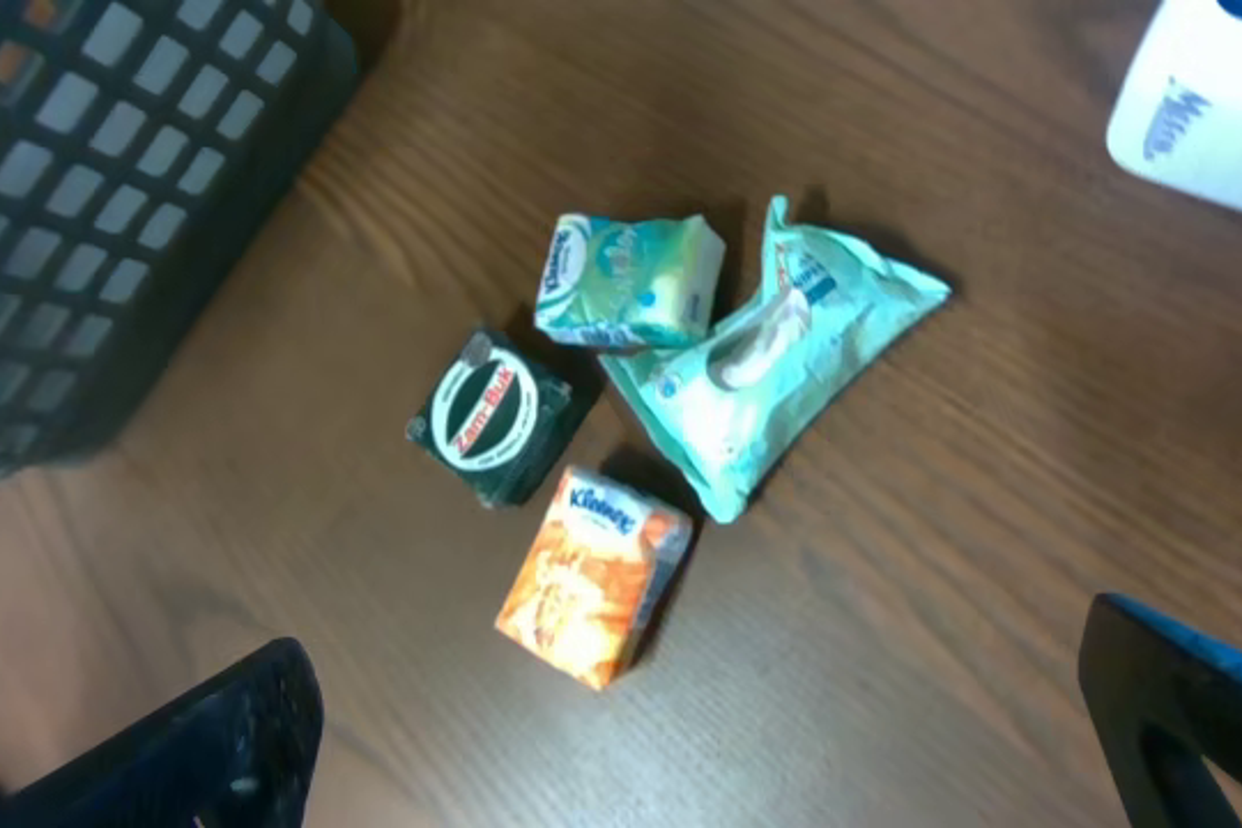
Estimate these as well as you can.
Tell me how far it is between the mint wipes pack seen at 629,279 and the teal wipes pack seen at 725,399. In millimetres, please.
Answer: 69
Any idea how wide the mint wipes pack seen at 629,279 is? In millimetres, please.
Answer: 51
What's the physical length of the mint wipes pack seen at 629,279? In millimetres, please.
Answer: 72
